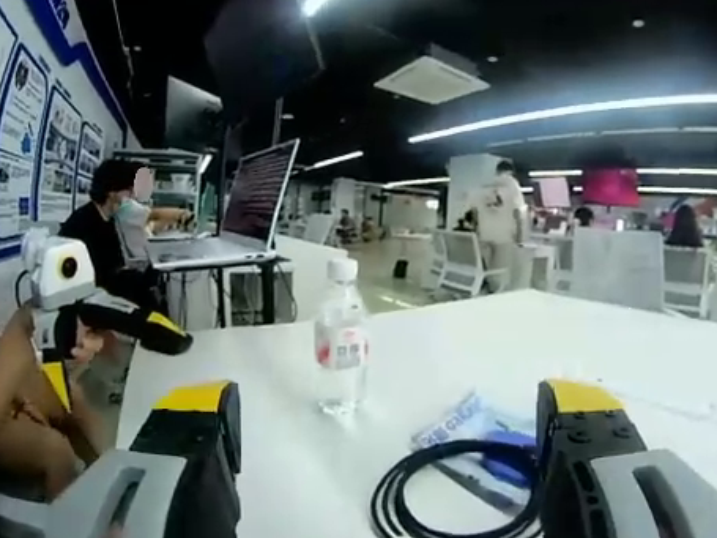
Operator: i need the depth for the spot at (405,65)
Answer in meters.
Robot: 2.939 m
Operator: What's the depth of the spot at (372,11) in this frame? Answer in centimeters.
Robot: 230.6 cm
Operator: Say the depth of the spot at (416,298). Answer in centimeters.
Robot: 406.4 cm
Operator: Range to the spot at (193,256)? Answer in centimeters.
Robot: 60.5 cm
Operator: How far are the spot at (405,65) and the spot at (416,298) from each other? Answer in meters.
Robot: 2.698 m
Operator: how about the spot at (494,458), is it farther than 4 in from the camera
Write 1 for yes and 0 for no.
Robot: 1
